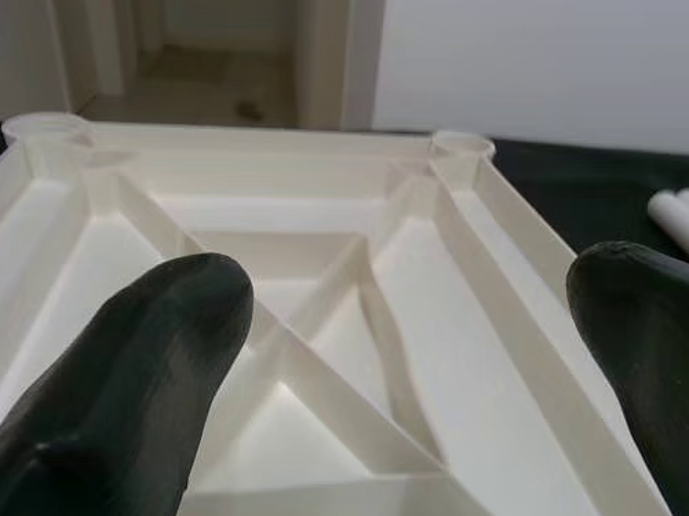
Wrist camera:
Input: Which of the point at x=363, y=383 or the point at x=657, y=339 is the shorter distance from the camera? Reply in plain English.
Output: The point at x=657, y=339 is the nearer one.
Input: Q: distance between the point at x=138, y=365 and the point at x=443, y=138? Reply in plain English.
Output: 16.5 in
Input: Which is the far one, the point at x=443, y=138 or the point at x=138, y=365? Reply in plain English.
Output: The farther one is the point at x=443, y=138.
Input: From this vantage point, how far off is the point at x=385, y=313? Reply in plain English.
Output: The depth is 11.7 in.
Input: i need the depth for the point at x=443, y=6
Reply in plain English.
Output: Somewhere near 18.0 in.
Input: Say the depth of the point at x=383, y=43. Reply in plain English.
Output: About 18.3 in.
